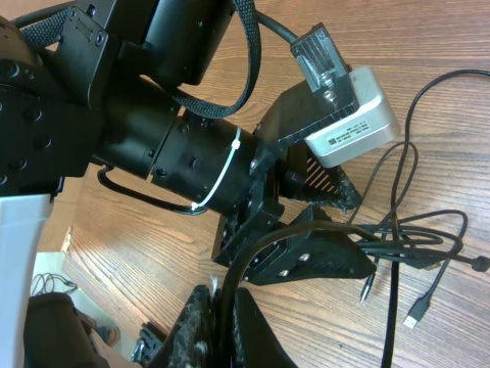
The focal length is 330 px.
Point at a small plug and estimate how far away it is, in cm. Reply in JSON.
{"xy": [422, 305], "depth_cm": 40.6}
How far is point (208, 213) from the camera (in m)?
0.645
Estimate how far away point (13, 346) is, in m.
0.223
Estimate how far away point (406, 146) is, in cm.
44.6
